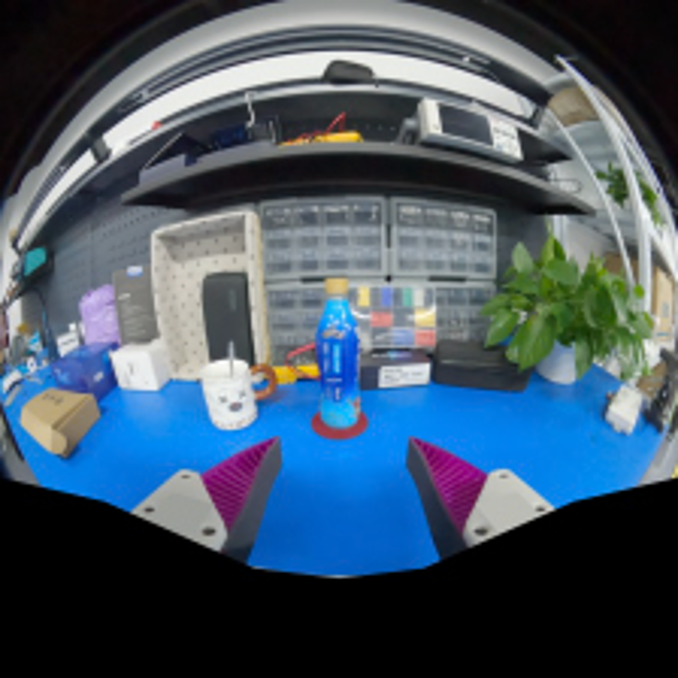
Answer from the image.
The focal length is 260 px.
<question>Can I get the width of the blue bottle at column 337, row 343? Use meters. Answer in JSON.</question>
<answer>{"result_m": 0.058}</answer>
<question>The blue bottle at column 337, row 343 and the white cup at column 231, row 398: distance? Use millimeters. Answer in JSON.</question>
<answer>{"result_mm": 176}</answer>
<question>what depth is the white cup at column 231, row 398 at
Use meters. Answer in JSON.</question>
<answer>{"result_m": 0.358}</answer>
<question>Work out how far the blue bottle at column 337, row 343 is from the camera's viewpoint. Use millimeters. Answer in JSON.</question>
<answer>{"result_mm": 345}</answer>
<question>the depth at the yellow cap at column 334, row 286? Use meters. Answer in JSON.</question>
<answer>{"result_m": 0.344}</answer>
